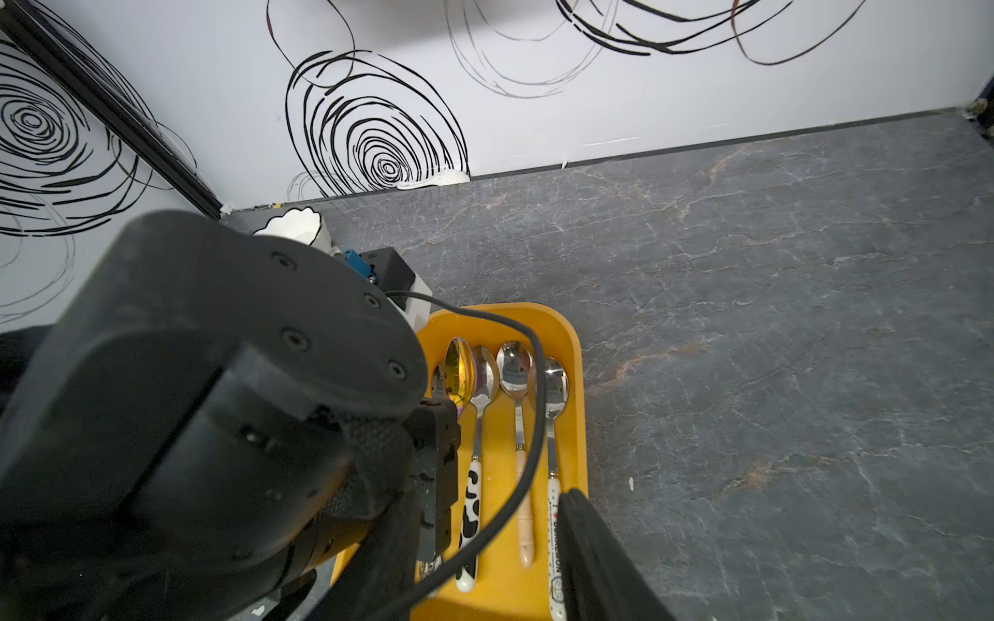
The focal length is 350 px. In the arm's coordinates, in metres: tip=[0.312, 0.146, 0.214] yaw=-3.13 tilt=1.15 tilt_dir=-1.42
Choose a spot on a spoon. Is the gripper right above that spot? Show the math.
Spoon: pixel (512, 356)
Spot straight below the gripper: (573, 567)
Offset right in the image ≈ -0.030 m
Offset up in the image ≈ 0.149 m
Image right, in the arm's axes = (cos(yaw), sin(yaw)) = (cos(-3.13), sin(-3.13)) = (-1.000, -0.012)
Image up, in the arm's axes = (-sin(yaw), cos(yaw)) = (0.012, -1.000)
Move = offset right × image right + offset up × image up = -0.030 × (-1.000, -0.012) + 0.149 × (0.012, -1.000) = (0.032, -0.149) m
New position = tip + move = (0.312, 0.146) + (0.032, -0.149) = (0.344, -0.003) m
Distance to move = √(0.032² + (-0.149)²) = 0.152 m
Lined up (within 0.02 m)? 0.152 ≥ 0.02, so no
